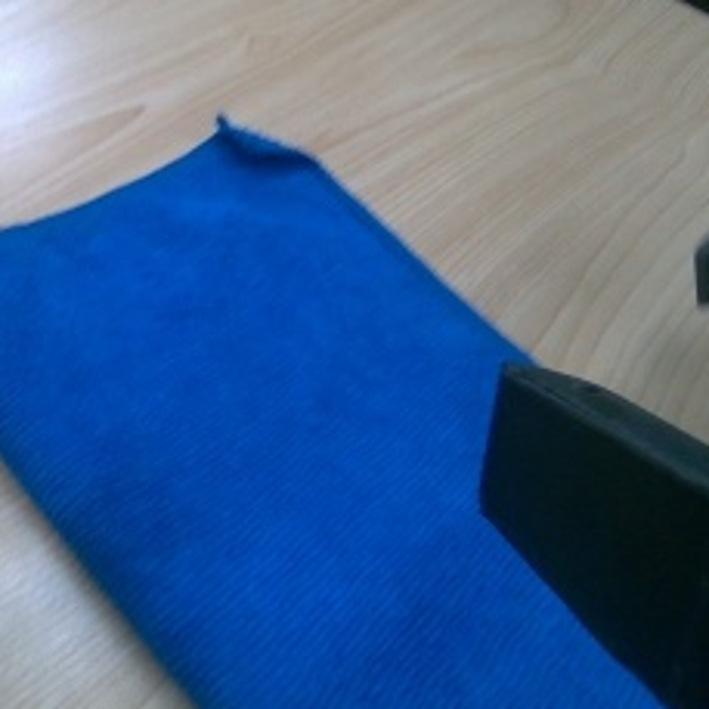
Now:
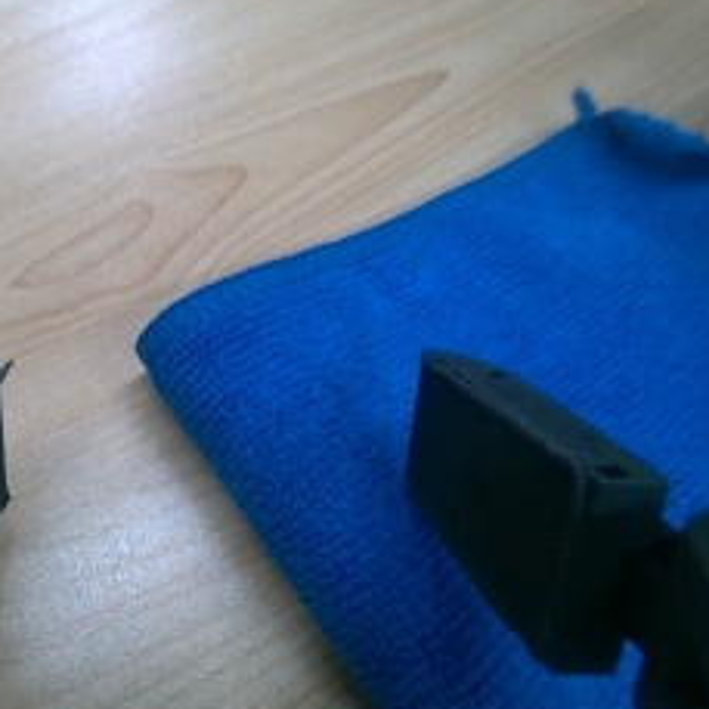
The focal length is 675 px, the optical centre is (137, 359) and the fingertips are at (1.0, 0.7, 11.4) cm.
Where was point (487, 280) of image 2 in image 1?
[137, 243]
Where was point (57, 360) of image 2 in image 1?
out of view
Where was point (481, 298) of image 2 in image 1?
[131, 255]
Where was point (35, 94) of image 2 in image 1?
out of view
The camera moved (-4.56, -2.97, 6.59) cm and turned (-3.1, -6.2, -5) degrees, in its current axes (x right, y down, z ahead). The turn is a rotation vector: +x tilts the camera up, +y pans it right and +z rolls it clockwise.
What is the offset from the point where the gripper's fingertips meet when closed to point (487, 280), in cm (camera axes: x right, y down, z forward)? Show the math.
Same point in image 1: (137, 243)
Lens distortion: small
Without the rotation = (137, 243) rotated by (3.1, 6.2, 5) degrees = (223, 208)
Parallax in x = 223 − 487 = -264 px
Pixels from centre = 223 − 137 = 86 px
Depth = (focal length × move right − pixels from centre × move ahead) ÷ parallax = (675 × (-4.56) − 86 × 6.59) ÷ (-264) = (-3078 − 566.74) ÷ (-264) = -3644.74 ÷ (-264) = 13.8 cm
Right of the camera = (x − centre x) × depth ÷ focal length = (487 − 137) × 13.8 ÷ 675 = 7.2 cm
Down from the camera = (y − centre y) × depth ÷ focal length = (280 − 359) × 13.8 ÷ 675 = -1.6 cm
Offset = (right, down, depth) − fingertips = (7.2, -1.6, 13.8) − (1.0, 0.7, 11.4) = (6.2, -2.3, 2.4) cm
Between the fingers? no
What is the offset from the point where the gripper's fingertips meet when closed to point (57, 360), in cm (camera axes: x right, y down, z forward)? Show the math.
Same point in image 1: out of view, so can't triangulate
Depth by eye ≈ 13.0 cm
Right of the camera = (x − centre x) × depth ÷ focal length = (57 − 137) × 13.0 ÷ 675 = -1.5 cm
Down from the camera = (y − centre y) × depth ÷ focal length = (360 − 359) × 13.0 ÷ 675 = 0.0 cm
Offset = (right, down, depth) − fingertips = (-1.5, 0.0, 13.0) − (1.0, 0.7, 11.4) = (-2.5, -0.7, 1.6) cm
Between the fingers? no
